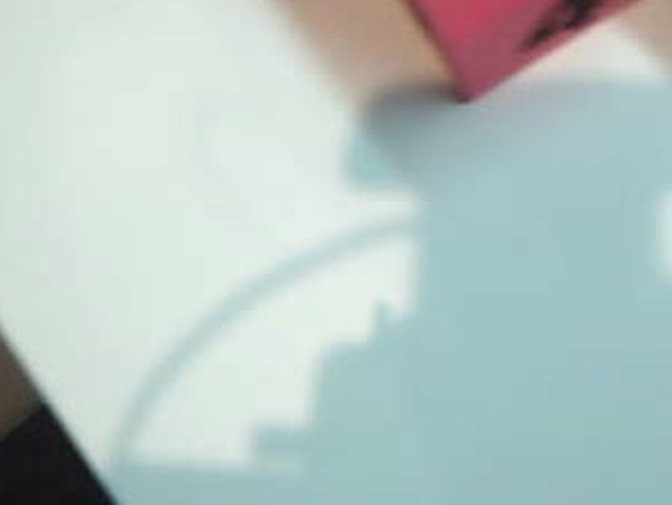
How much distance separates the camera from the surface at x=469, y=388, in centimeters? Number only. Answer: 25.4
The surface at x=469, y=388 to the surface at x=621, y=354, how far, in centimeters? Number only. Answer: 3.6
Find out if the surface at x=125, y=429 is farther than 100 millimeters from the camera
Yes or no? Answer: Yes.
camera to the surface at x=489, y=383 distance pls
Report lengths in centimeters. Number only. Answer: 25.4
